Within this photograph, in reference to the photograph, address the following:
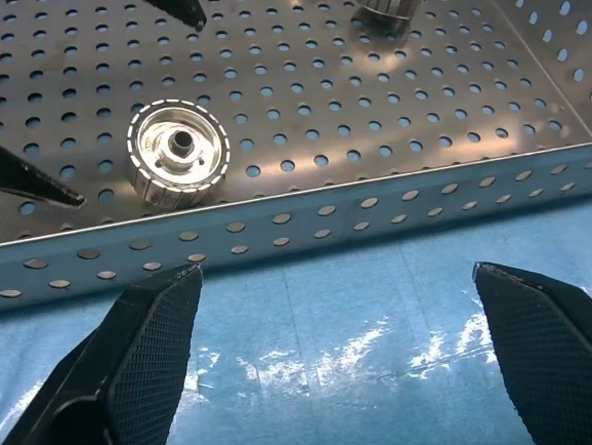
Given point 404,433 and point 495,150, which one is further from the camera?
point 495,150

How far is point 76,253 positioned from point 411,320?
13.0cm

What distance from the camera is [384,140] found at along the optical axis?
0.666 ft

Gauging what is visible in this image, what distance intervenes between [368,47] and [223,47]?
82 mm

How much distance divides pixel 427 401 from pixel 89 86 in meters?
0.208

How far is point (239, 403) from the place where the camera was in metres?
0.150

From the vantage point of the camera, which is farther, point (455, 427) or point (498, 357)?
point (455, 427)

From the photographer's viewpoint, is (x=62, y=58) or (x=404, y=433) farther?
(x=62, y=58)

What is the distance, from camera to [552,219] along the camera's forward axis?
0.656 ft

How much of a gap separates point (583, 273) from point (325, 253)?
0.398ft

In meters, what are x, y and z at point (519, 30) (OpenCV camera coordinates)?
(0.142, -0.122, 0.258)

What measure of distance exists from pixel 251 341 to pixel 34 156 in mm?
124

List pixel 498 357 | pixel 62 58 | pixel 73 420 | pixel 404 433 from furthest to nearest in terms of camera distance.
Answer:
pixel 62 58 → pixel 404 433 → pixel 498 357 → pixel 73 420

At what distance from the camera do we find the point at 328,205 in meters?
0.148

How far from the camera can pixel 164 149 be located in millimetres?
158

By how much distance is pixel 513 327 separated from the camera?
8.8cm

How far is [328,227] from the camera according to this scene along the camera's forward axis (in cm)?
16.3

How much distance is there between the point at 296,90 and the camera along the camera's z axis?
0.213 m

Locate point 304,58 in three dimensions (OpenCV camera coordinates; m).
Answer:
(0.005, -0.090, 0.225)

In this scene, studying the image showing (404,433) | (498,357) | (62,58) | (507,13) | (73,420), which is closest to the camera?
(73,420)

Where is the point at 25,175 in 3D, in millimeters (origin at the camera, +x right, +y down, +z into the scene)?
(-81, -14, 118)

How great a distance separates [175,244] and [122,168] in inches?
2.24

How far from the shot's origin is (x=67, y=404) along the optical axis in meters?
0.056
